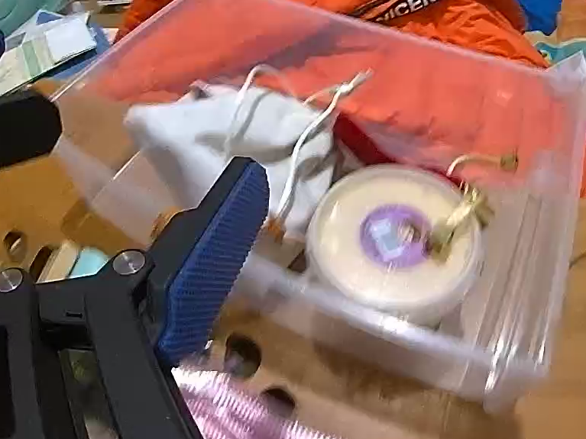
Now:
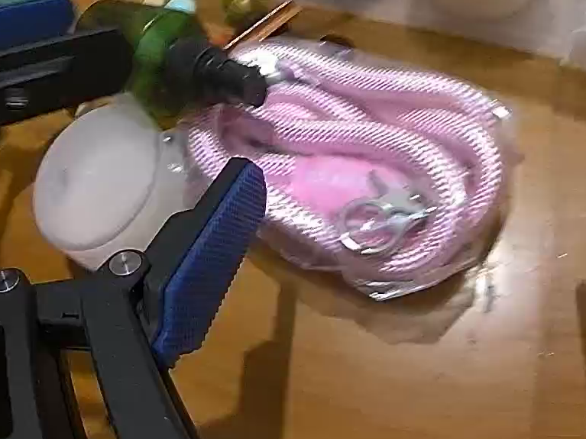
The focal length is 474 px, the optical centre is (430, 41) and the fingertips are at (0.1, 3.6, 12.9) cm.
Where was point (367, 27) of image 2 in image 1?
[275, 331]
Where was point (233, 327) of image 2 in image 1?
out of view
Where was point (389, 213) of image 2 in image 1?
out of view
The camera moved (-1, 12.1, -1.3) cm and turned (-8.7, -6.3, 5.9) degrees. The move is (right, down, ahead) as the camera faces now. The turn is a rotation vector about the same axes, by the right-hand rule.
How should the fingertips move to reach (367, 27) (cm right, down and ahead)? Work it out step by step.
In image 1: (275, 331)
Lens distortion: too large to triangulate
Estimated depth: about 22.5 cm
Right of the camera = (x - centre x) * depth / focal length = (367 - 430) * 22.5 / 474 = -3.0 cm
Down from the camera = (y - centre y) * depth / focal length = (27 - 41) * 22.5 / 474 = -0.7 cm
From the fingertips = (right, down, depth) - fingertips = (-3.0, -0.7, 22.5) - (0.1, 3.6, 12.9) = (-3.1, -4.3, 9.6) cm
Would closing now pinch that exact spot? no
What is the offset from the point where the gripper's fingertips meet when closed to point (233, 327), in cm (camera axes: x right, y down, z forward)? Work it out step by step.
In image 1: out of view, so can't triangulate
Estimated depth: about 12.4 cm
Right of the camera: about -6.4 cm
Down from the camera: about 9.3 cm
From the fingertips = (right, down, depth) - fingertips = (-6.4, 9.3, 12.4) - (0.1, 3.6, 12.9) = (-6.5, 5.7, -0.5) cm
Would closing now pinch that exact spot? no
